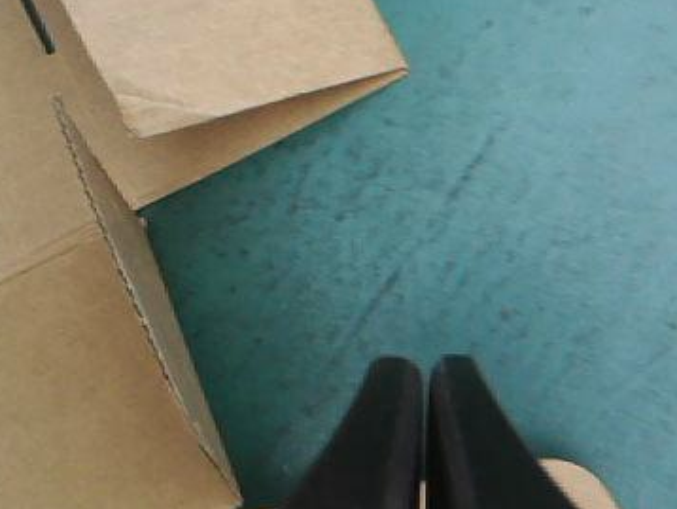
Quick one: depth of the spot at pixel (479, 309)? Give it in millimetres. approximately 299 millimetres
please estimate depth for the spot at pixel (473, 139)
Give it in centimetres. approximately 30.2 centimetres
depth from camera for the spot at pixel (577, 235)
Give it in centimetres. approximately 29.7 centimetres
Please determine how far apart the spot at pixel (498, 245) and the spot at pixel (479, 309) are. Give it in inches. approximately 0.8 inches
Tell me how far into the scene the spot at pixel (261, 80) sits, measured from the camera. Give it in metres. approximately 0.272 metres
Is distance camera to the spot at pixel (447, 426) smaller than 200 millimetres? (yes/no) yes
